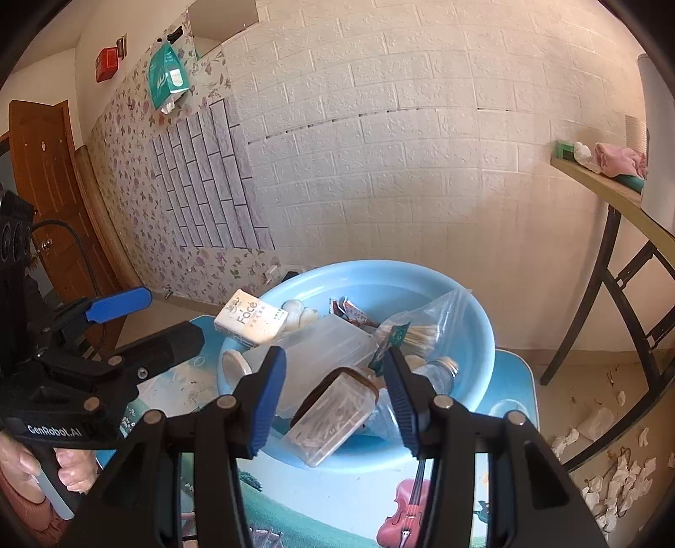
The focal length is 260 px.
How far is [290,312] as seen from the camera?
0.286 m

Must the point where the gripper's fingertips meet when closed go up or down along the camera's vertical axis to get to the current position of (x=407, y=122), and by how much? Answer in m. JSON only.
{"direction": "up", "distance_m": 0.428}

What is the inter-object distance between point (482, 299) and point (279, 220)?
2.329 feet

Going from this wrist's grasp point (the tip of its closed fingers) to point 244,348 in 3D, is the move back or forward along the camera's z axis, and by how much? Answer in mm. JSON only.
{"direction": "forward", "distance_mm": 114}

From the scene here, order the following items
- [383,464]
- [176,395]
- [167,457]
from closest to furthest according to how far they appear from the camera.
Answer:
[167,457] < [383,464] < [176,395]

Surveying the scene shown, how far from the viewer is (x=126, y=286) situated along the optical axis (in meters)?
1.667

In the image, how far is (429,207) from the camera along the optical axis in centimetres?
62.6

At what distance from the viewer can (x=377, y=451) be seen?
0.424ft

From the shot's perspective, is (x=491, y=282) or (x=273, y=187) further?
(x=273, y=187)

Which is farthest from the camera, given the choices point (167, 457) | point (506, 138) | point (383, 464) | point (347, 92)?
point (347, 92)

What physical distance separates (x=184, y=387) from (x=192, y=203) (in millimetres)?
914

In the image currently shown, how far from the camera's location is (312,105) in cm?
57.2

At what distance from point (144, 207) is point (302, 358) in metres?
1.483

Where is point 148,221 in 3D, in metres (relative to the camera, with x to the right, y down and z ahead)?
(-1.091, -0.365, 1.196)

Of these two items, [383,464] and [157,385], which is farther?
[157,385]

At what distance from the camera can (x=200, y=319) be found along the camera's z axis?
1.491 feet

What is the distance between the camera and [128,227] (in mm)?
1341

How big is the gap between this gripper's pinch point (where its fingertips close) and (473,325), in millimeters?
147

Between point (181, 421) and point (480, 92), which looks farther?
point (480, 92)

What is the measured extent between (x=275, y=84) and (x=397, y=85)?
34.4cm

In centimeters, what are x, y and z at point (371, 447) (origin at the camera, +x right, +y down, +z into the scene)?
(2.2, 10.0, 13.5)

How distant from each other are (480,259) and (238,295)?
0.647 meters

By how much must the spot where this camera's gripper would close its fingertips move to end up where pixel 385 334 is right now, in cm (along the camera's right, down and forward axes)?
(4.7, 1.2, 11.3)

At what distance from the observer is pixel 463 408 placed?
2.68 inches

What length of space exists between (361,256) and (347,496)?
69.0 centimetres

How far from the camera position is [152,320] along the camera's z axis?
149.0 cm

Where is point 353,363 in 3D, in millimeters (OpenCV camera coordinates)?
(15, 66, 209)
